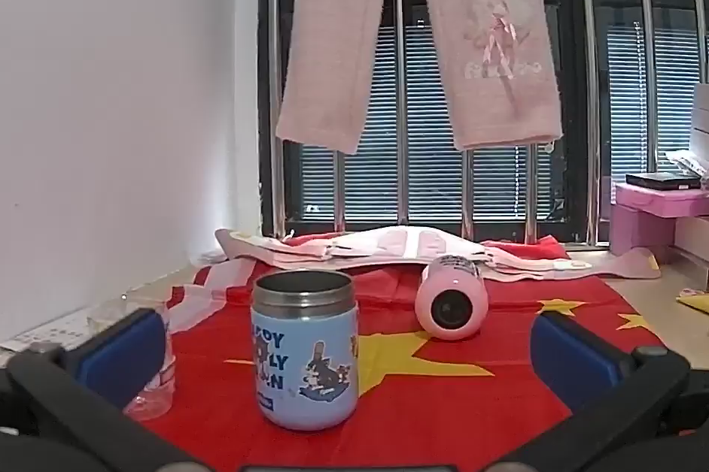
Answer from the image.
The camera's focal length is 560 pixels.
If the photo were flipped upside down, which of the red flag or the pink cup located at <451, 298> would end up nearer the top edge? the red flag
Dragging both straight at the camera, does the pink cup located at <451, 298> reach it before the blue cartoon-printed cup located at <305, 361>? no
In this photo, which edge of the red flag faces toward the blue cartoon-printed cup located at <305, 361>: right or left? left
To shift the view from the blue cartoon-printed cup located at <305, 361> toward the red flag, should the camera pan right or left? right
